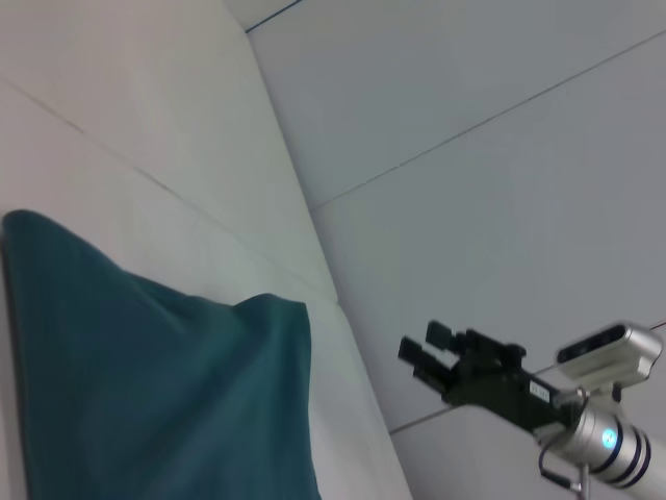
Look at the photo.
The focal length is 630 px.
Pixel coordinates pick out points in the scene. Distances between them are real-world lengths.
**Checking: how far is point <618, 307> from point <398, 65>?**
52.5 cm

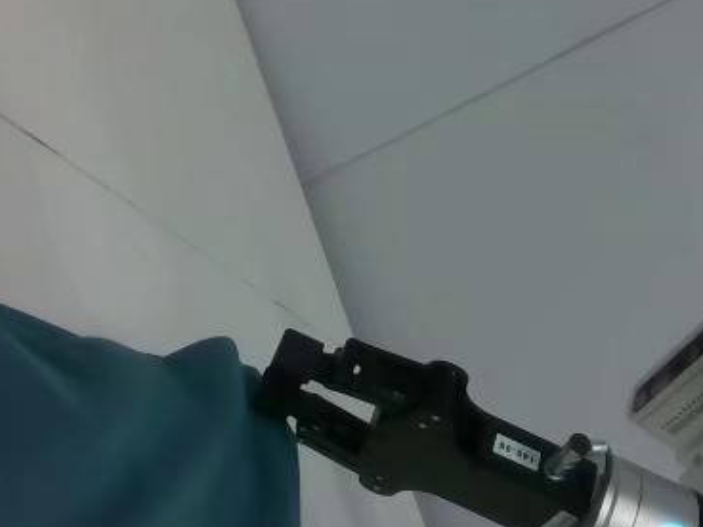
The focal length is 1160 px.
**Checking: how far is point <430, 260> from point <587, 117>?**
18.0 cm

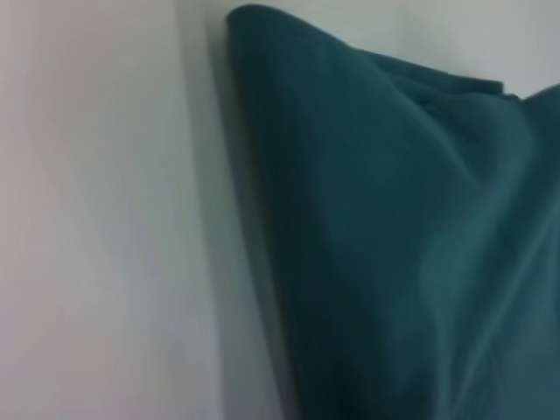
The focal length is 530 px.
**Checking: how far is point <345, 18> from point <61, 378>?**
21.1 cm

